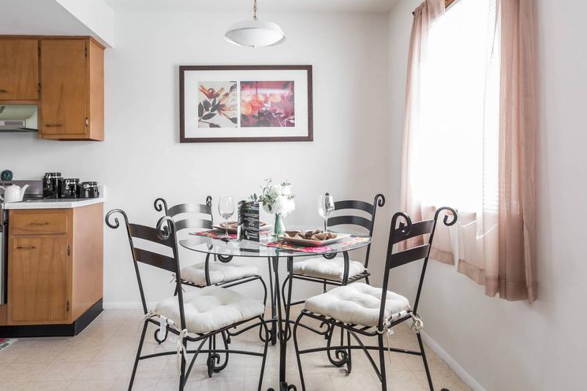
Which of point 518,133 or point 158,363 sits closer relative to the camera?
point 518,133

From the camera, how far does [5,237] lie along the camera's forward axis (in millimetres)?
3224

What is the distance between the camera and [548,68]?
73.2 inches

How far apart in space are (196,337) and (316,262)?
1.19m

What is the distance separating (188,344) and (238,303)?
1.23 m

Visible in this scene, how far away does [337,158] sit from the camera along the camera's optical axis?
4.12 metres

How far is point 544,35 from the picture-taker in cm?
189

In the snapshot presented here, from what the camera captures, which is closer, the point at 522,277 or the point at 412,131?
the point at 522,277

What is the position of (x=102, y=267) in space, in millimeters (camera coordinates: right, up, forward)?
(-1712, -640, 3969)

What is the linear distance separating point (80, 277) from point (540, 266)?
3.13 meters

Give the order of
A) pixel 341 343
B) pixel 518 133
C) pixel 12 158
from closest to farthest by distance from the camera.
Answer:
pixel 518 133, pixel 341 343, pixel 12 158

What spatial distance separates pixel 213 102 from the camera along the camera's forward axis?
13.0 ft

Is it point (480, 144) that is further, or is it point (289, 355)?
point (289, 355)

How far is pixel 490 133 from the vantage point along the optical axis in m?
2.16

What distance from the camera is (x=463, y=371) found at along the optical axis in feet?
8.94

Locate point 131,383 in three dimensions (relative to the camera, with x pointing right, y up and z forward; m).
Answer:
(-0.82, -0.94, 2.27)

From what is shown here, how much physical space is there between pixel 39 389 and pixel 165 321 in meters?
1.10

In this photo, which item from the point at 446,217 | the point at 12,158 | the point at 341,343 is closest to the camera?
the point at 446,217

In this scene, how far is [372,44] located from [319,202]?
81.4 inches

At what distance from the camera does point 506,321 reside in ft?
7.37

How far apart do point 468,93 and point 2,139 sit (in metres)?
3.77

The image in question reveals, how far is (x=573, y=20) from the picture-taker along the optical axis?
1712 mm

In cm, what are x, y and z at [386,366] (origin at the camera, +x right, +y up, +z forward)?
(58, -108, 293)
